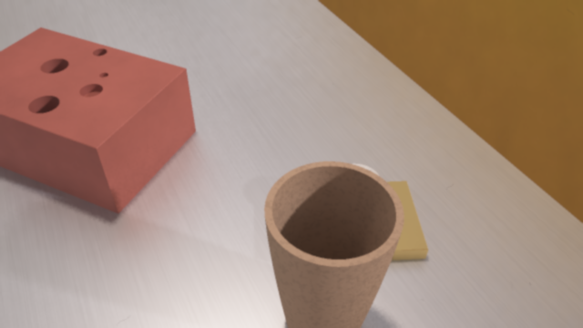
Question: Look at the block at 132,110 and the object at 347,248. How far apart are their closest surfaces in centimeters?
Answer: 13.6 cm

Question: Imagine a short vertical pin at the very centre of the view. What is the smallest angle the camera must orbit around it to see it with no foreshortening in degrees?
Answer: 43°

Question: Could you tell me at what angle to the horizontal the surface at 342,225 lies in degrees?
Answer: 84°

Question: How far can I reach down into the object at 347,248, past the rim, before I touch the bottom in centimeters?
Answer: 9.7 cm

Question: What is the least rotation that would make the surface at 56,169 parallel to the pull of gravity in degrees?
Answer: 0°

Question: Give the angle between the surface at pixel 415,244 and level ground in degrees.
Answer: 1°

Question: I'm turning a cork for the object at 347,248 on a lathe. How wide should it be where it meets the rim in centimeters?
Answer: 5.9 cm

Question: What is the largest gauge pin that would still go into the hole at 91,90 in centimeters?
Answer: 1.7 cm

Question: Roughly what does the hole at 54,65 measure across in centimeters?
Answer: 2.1 cm

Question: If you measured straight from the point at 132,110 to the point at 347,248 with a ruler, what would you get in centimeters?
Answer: 17.8 cm

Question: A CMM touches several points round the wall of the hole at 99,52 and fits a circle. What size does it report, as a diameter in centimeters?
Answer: 1.1 cm

